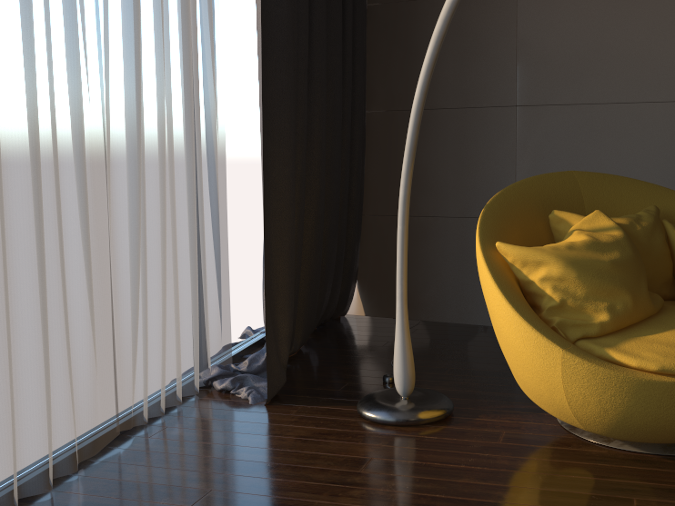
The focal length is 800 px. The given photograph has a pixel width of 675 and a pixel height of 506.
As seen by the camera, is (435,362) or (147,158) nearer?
(147,158)

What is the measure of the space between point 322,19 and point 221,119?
0.78 metres

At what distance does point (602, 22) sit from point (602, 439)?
2.75m

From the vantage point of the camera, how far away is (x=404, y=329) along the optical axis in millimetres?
3325

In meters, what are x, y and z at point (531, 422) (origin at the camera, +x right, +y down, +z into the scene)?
(0.78, 0.68, 3.16)

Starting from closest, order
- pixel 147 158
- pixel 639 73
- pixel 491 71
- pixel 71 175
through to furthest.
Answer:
pixel 71 175
pixel 147 158
pixel 639 73
pixel 491 71

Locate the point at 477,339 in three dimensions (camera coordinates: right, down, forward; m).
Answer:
(0.83, 0.51, 4.71)

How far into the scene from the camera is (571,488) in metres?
2.51

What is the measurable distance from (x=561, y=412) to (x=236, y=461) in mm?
1153

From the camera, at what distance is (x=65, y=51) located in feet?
8.88

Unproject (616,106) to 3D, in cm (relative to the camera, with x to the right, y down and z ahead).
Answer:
(166, -88, 464)

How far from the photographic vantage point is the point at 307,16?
4.02 m

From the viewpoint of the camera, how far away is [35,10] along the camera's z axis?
8.53 feet

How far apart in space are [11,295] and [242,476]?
0.93m

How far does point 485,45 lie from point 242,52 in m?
1.52

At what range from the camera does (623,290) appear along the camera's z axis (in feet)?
9.28

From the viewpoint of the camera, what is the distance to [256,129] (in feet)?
15.3

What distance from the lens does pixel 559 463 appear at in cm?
271

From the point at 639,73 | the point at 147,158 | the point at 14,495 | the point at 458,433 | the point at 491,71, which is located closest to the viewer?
the point at 14,495

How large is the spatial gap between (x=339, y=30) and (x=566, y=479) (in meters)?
2.89

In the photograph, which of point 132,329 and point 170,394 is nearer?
point 132,329

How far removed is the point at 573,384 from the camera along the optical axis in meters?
2.58

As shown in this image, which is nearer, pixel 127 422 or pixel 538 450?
pixel 538 450
